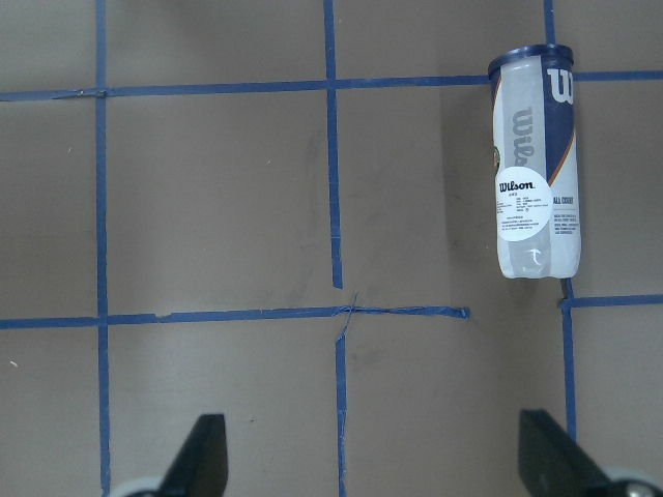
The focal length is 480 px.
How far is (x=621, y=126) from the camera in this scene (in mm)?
507

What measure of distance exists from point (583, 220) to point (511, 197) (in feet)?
0.374

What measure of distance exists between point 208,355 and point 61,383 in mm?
153

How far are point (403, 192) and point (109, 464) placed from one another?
0.411 m

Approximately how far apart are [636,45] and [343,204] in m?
0.357

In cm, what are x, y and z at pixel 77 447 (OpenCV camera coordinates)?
(-26.1, 20.2, 49.0)

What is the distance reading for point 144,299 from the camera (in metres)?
0.495

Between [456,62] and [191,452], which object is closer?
[191,452]

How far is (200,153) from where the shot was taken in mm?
500

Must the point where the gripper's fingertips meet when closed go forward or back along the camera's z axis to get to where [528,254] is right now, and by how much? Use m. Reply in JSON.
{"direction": "forward", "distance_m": 0.277}

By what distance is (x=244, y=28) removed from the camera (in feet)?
1.657

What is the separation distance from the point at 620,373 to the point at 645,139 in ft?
0.813

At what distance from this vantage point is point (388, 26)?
507 millimetres

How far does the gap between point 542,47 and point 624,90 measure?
0.461ft

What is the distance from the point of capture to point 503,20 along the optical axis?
50.9cm

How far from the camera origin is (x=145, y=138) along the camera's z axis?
0.500 m

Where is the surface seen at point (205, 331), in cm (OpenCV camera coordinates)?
(-13.1, 8.4, 49.5)

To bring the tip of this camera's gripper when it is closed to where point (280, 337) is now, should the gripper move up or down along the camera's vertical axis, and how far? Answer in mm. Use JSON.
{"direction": "down", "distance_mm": 32}

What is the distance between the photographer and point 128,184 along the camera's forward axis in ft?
1.635

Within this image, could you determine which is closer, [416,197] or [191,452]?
[191,452]

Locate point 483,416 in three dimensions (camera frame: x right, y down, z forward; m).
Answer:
(0.155, 0.172, 0.495)

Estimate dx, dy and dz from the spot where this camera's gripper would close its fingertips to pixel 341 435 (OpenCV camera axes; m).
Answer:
(-0.004, 0.132, 0.332)

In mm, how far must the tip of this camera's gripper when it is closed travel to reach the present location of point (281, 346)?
343

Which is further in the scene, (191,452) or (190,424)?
(190,424)

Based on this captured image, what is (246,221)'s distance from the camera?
49.9 centimetres
